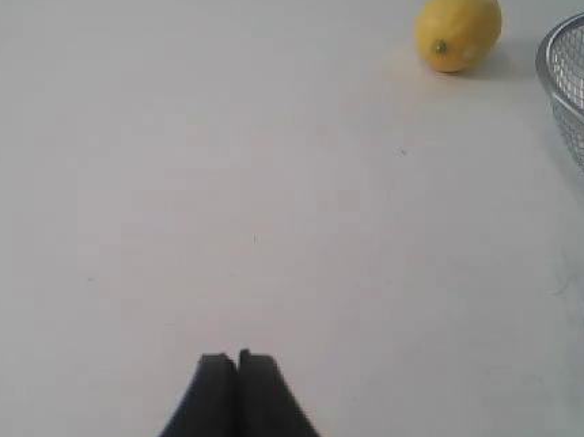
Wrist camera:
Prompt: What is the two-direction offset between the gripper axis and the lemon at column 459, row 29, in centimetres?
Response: right 15.6 centimetres and up 3.6 centimetres

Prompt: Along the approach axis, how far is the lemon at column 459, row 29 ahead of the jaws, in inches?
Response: 14.7 inches

